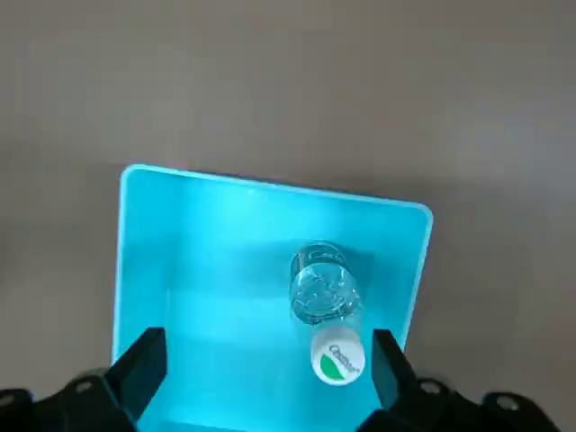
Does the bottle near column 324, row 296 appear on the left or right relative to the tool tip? Right.
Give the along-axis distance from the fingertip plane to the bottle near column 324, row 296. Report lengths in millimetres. 117 mm.
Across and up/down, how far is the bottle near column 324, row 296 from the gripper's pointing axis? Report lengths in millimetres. 34 mm to the right, 24 mm down.
